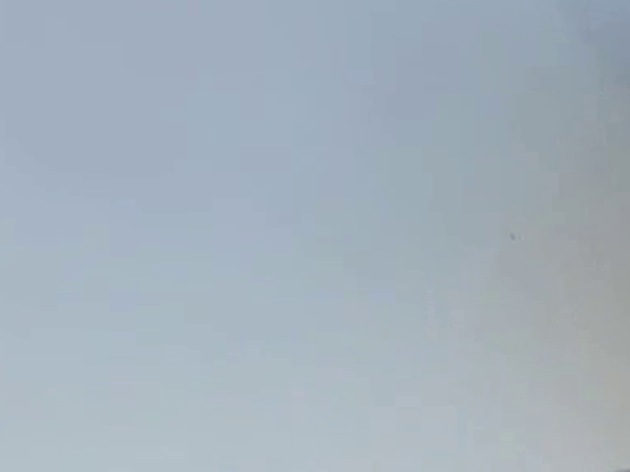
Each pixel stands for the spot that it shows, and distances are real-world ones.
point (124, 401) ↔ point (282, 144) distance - 6.0 cm
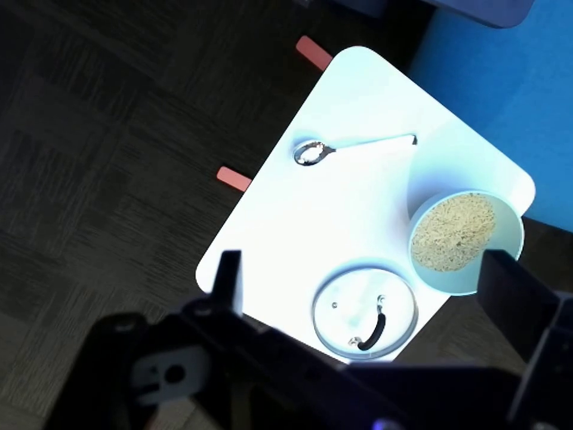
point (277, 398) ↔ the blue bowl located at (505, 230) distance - 60.9 cm
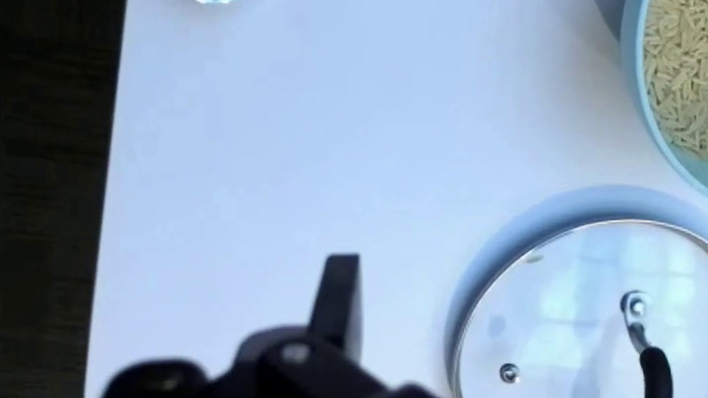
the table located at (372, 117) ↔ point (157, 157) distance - 10.1 cm
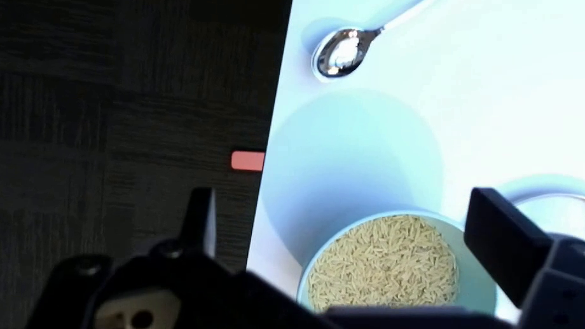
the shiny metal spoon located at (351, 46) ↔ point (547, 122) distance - 18.4 cm
